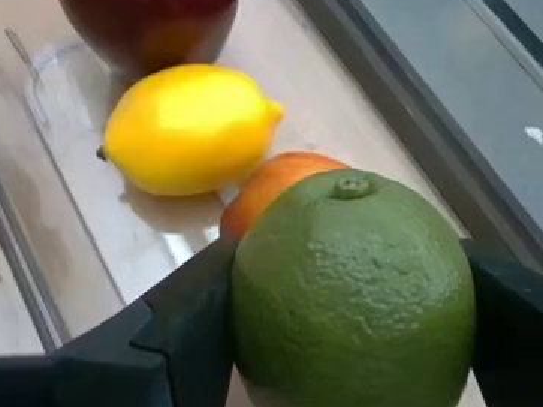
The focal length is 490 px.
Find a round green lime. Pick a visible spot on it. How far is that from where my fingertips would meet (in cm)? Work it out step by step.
Where the fingertips would meet: at (353, 261), depth ≈ 10.9 cm
Round green lime: at (352, 298), depth ≈ 7.6 cm
Forward = object depth - fingertip depth = 7.6 - 10.9 = -3.3 cm
Right of the fingertips ≈ -0.3 cm
Down from the fingertips ≈ 0.0 cm
Straight-line distance = sqrt(forward^2 + right^2 + down^2) = sqrt((-3.3)^2 + (-0.3)^2 + 0.0^2) = 3.3 cm
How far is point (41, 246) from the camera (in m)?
0.197
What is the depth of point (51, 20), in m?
0.242
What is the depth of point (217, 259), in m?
0.093
